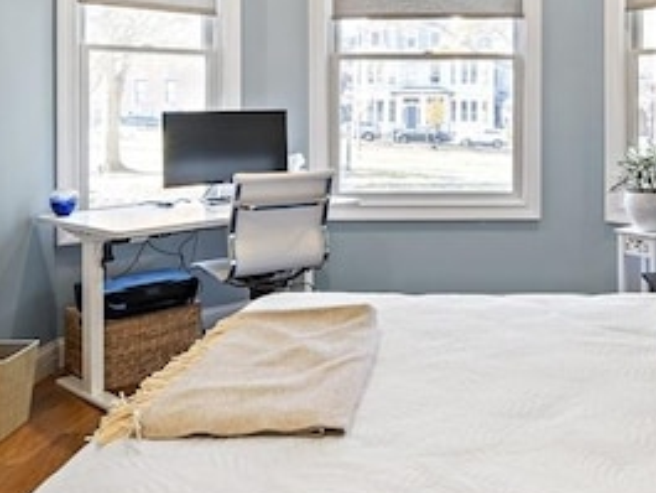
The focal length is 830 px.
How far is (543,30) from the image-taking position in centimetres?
436

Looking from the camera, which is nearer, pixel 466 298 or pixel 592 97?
pixel 466 298

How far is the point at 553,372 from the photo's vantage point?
1.94 m

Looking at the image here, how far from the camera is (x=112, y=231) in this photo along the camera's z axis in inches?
142

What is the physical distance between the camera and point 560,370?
6.41 feet

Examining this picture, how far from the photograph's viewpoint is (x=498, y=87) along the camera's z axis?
455 centimetres

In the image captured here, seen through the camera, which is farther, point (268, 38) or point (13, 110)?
point (268, 38)

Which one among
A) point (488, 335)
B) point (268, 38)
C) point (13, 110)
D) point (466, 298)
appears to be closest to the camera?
point (488, 335)

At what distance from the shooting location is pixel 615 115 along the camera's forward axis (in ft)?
13.8

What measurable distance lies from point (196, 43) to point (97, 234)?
143cm

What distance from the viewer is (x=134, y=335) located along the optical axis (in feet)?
13.0

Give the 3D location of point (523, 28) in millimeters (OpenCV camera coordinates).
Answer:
(1073, -1203, 4416)

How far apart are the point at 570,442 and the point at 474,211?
10.2ft

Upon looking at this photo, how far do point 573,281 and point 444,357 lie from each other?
2570 mm

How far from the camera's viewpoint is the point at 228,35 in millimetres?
4582

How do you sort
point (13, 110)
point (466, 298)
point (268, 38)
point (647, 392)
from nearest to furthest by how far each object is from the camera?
point (647, 392), point (466, 298), point (13, 110), point (268, 38)

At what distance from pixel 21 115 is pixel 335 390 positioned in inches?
106

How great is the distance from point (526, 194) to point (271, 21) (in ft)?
5.54

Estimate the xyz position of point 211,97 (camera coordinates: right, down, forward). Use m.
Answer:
(-0.59, -0.80, 4.64)

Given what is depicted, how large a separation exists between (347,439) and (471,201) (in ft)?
10.2

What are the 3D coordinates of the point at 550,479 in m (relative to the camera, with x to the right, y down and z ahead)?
(0.38, 0.40, 1.39)

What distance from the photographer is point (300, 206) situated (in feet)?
12.9

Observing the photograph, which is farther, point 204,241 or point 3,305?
point 204,241
